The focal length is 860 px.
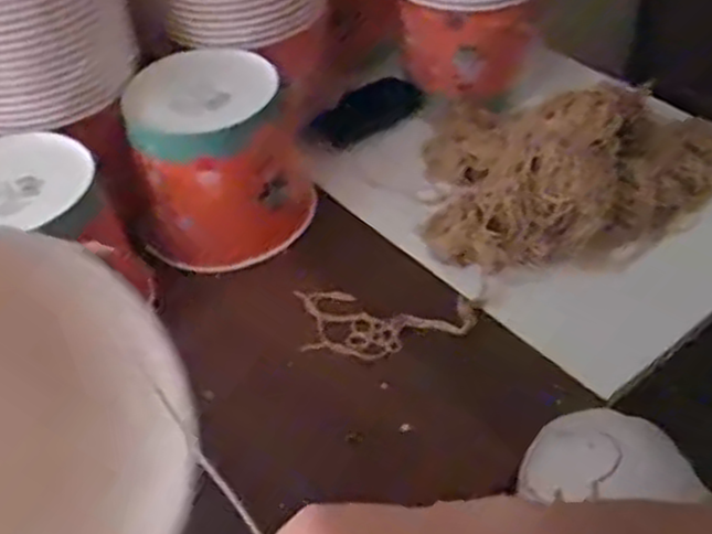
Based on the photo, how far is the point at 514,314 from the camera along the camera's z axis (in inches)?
33.14

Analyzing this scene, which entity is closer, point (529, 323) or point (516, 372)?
point (516, 372)

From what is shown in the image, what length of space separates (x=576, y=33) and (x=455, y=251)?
397 mm

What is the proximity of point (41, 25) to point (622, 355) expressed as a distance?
605 millimetres

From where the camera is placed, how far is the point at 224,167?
2.403ft

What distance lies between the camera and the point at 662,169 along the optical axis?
0.804 metres

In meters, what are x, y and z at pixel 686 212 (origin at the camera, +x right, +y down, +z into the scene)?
(0.301, -0.050, 0.795)

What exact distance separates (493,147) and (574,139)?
0.315 ft

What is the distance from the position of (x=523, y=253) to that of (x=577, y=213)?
0.200 feet

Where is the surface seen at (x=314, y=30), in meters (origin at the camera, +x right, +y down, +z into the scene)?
(-0.045, -0.256, 0.929)

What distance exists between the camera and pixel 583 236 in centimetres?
76.5

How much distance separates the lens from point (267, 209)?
2.500 feet

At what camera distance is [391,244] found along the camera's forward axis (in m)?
0.816

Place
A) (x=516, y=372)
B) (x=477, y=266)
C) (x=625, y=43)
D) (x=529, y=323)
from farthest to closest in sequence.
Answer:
(x=625, y=43)
(x=529, y=323)
(x=477, y=266)
(x=516, y=372)

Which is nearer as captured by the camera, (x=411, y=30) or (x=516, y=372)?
(x=516, y=372)

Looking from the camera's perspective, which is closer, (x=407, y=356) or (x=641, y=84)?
(x=407, y=356)

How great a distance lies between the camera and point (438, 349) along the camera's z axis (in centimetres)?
69.1

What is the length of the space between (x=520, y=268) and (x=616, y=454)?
0.929ft

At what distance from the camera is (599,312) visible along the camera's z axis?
83.8 cm

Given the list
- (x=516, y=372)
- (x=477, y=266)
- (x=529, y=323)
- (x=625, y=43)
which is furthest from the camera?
(x=625, y=43)

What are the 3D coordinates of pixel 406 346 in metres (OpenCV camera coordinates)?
(0.041, 0.065, 0.697)

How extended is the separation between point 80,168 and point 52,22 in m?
0.116

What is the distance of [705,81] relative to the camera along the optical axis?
3.124ft
